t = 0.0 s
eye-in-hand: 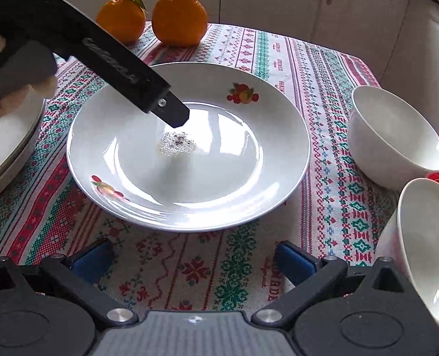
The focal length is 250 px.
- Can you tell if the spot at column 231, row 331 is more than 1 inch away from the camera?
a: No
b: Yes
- b
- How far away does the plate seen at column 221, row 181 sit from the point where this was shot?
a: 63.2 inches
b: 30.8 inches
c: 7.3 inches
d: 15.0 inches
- c
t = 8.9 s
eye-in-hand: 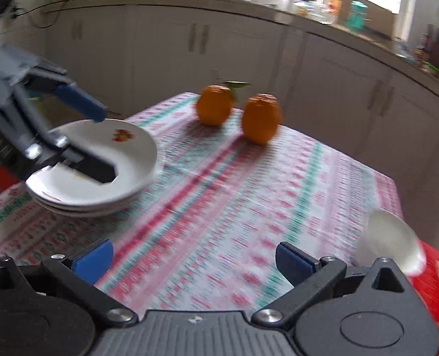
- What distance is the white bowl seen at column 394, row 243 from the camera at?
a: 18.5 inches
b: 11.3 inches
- b
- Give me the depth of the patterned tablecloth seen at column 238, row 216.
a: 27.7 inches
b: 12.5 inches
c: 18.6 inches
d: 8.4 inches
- b
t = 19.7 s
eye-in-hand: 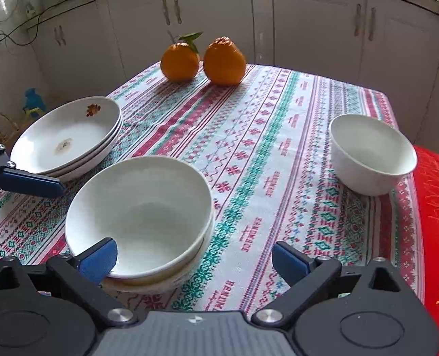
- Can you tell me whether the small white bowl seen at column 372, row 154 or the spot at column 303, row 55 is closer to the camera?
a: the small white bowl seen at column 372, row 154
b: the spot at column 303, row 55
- a
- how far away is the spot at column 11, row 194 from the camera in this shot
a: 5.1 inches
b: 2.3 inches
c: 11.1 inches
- c
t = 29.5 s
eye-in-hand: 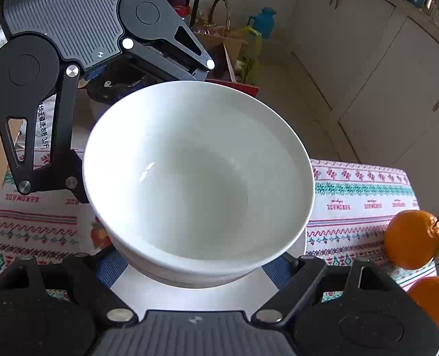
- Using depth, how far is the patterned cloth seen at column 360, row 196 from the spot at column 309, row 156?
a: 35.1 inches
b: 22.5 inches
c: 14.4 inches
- a
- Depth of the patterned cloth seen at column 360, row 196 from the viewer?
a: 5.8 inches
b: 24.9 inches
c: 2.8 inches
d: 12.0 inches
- d
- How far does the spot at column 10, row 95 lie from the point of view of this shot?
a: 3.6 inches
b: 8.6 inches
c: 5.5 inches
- a
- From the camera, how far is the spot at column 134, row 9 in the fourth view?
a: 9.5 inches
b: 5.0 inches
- b
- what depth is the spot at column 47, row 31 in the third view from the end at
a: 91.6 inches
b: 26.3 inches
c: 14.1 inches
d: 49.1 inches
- d
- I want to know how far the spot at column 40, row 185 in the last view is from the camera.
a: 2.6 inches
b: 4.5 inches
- b
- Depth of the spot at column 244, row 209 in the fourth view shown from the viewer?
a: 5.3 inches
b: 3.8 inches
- a
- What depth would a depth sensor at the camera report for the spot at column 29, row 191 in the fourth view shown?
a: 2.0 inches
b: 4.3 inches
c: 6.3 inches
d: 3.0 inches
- b
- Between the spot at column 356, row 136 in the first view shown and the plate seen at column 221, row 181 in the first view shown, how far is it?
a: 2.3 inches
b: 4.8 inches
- b
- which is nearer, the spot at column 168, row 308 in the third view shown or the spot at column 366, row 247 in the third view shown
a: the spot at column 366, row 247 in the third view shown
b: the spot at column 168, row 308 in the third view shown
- b
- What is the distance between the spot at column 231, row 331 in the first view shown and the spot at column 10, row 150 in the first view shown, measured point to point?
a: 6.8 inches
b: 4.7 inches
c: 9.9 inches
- c
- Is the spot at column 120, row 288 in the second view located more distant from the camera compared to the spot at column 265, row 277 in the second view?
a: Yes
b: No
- b
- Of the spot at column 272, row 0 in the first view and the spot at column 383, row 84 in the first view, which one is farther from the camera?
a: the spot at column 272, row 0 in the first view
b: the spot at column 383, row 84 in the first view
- b
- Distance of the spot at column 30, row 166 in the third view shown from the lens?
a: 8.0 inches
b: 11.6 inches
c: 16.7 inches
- b
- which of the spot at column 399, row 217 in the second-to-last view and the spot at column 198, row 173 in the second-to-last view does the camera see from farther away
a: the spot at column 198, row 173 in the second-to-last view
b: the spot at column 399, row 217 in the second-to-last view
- b
